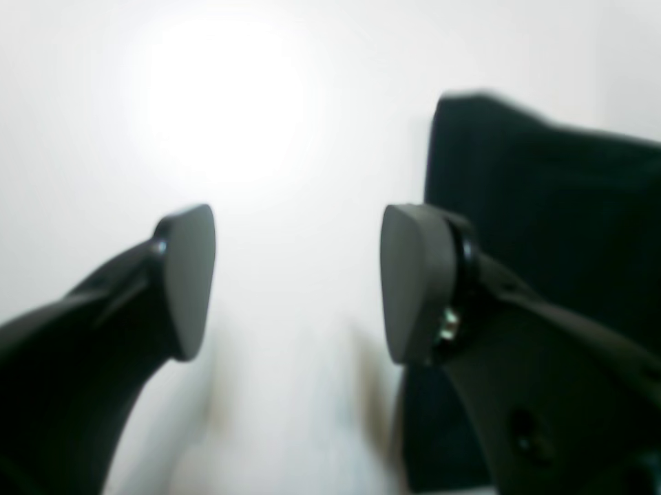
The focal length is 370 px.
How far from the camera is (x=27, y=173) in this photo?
0.545ft

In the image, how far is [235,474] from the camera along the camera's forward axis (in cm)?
16.7

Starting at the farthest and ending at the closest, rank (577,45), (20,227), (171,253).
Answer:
(577,45)
(20,227)
(171,253)

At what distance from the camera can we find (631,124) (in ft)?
0.76

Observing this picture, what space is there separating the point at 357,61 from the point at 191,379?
0.602ft

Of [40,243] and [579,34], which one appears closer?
[40,243]

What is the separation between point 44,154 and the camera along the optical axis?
6.63 inches

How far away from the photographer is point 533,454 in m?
0.07

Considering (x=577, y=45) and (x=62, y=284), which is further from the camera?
(x=577, y=45)

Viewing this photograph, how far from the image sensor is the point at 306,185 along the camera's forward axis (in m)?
0.19

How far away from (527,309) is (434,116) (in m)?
0.16

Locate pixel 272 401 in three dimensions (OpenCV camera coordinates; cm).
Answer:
(-2.8, 7.3, 17.4)

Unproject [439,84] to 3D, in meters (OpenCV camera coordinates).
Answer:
(0.059, -0.090, 0.211)

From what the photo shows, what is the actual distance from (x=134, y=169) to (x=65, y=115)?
4.3 centimetres

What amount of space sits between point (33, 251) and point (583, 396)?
0.20 meters

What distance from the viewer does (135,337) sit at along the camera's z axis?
0.07m

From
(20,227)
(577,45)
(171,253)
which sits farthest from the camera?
(577,45)

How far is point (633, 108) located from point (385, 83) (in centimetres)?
15.1

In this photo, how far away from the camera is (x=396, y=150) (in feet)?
0.66

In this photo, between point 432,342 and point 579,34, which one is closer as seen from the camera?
point 432,342

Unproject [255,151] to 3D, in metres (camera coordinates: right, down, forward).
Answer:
(-0.038, -0.049, 0.188)

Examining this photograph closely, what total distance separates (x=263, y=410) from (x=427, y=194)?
134 millimetres

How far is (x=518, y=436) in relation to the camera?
2.82 inches
